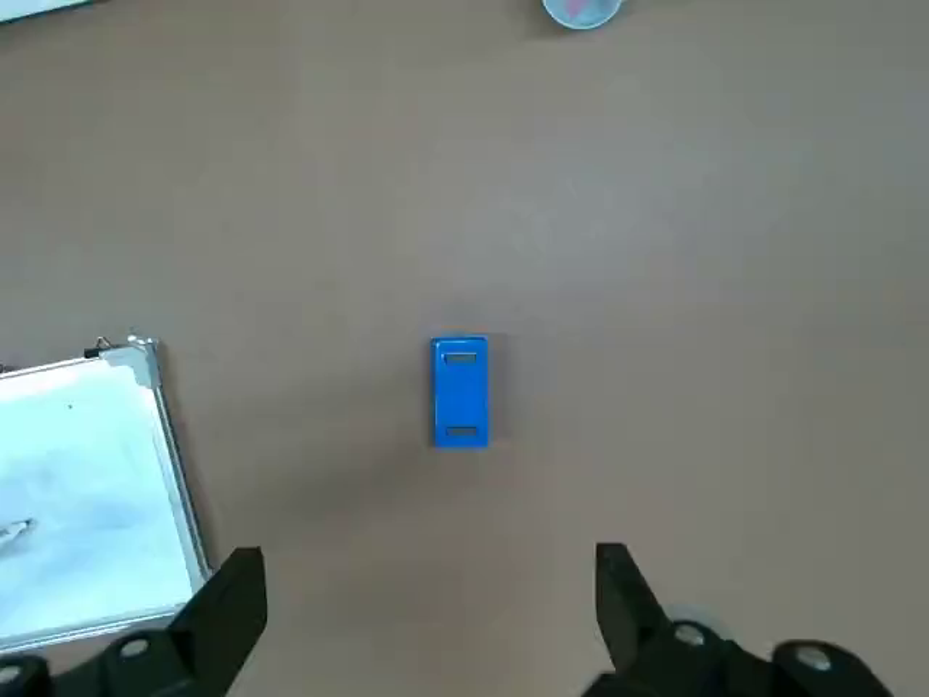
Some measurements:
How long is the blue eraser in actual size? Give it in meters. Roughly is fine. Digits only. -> 0.11
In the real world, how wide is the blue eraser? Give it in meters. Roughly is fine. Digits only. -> 0.05
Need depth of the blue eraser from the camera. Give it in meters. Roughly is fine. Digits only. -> 0.54
